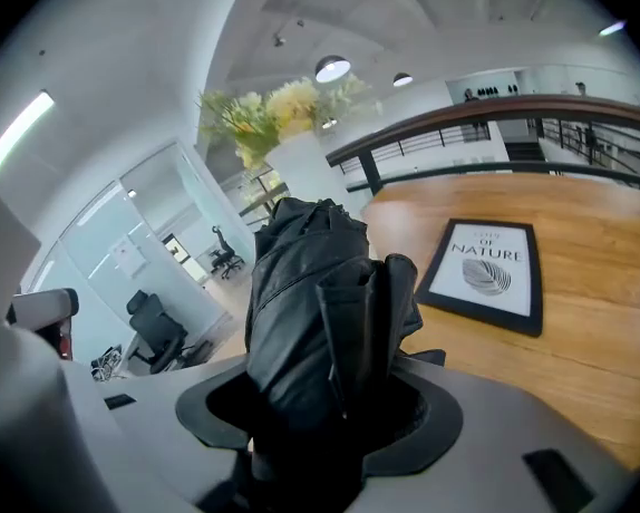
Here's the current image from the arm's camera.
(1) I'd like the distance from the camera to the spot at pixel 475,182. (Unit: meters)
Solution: 0.364
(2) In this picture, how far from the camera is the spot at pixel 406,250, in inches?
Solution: 11.8
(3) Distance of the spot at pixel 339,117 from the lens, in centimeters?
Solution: 472.4
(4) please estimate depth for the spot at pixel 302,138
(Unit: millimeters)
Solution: 193
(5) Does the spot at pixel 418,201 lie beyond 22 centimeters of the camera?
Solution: Yep.
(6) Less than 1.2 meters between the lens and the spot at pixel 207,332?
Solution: Nope.
